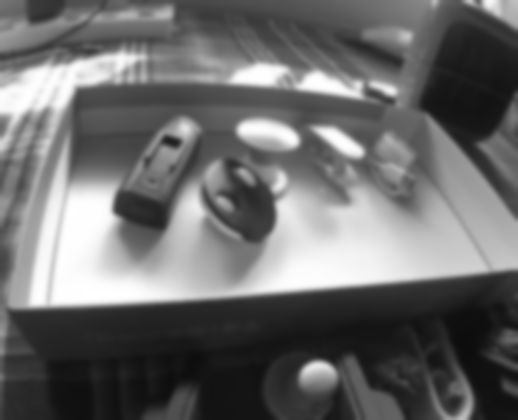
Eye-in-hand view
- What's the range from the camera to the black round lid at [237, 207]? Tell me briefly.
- Looks like 158 mm.
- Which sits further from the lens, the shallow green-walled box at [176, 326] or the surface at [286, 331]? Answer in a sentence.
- The surface at [286, 331] is more distant.
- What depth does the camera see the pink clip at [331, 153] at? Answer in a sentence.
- The pink clip at [331, 153] sits about 212 mm away.
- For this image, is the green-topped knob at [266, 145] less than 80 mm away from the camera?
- no
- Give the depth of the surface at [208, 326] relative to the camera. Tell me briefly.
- Estimated at 113 mm.
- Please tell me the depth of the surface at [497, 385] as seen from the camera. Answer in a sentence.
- Its depth is about 115 mm.
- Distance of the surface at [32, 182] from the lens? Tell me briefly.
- Approximately 175 mm.
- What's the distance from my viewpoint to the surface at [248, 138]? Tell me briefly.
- 177 mm, roughly.
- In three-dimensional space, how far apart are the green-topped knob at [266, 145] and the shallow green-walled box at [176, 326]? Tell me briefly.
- Just about 100 mm.
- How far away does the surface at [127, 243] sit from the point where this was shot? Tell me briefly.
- Around 154 mm.
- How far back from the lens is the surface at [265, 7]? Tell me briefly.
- About 509 mm.
